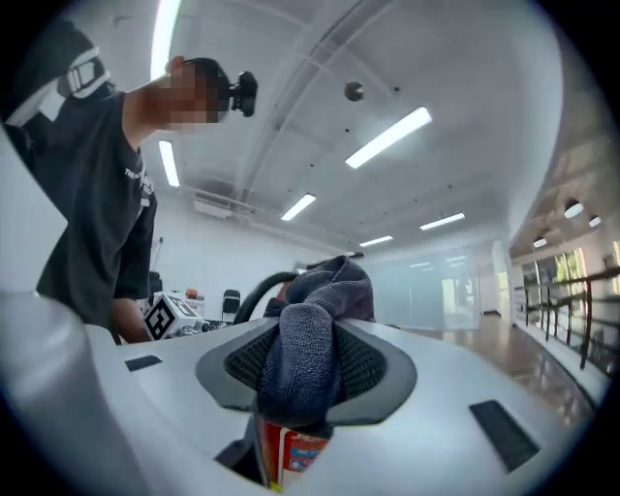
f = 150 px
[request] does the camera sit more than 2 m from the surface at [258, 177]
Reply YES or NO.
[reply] YES.
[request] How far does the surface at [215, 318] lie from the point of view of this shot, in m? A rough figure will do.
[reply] Looks like 3.34 m.
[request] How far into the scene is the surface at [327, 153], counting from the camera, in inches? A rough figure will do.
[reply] The camera is 106 in from the surface at [327, 153].
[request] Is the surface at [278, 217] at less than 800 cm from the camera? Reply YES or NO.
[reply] YES.
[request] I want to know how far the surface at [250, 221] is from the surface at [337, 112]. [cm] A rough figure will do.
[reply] roughly 332 cm
